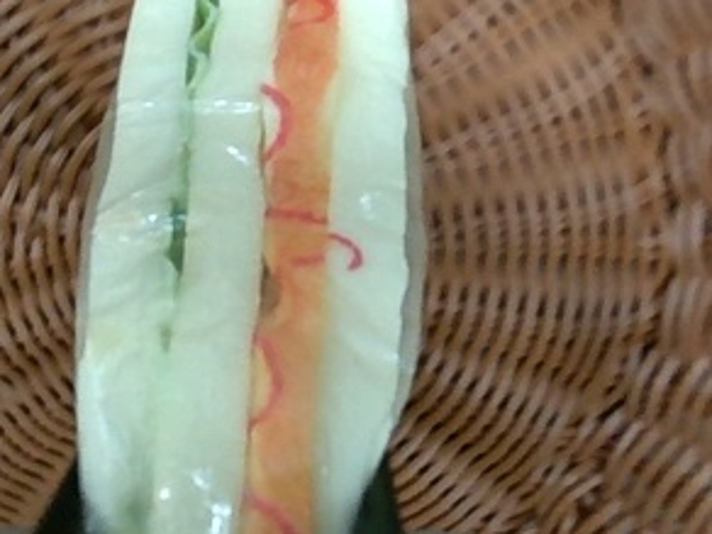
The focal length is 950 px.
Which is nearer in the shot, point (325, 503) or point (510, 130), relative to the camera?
point (325, 503)

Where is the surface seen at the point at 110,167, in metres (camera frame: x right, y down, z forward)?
(-0.037, -0.015, 0.142)

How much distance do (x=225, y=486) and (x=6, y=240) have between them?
12.8 centimetres

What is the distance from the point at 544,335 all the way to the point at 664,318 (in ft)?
0.10

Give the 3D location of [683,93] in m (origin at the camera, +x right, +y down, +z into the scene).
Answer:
(0.073, -0.039, 0.211)

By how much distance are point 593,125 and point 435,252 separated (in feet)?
0.16

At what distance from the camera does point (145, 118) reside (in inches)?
5.64

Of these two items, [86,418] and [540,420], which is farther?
[540,420]

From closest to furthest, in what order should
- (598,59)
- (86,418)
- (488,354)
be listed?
(86,418) → (598,59) → (488,354)

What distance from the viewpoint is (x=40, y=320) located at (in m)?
0.24

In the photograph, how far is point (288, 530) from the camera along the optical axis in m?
0.13

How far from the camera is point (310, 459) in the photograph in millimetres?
134

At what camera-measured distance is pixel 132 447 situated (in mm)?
132

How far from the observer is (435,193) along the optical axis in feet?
0.74

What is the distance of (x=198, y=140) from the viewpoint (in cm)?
14.1

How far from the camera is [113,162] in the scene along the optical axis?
0.14m

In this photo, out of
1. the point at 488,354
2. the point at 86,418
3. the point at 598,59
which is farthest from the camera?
the point at 488,354

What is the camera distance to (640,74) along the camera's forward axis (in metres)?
0.22

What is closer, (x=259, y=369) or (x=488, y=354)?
(x=259, y=369)

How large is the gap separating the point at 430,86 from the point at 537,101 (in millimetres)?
25

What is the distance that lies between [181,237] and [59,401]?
12.7 centimetres

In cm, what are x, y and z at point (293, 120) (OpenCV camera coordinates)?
(-1.0, -2.2, 14.3)

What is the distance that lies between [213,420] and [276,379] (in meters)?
0.01
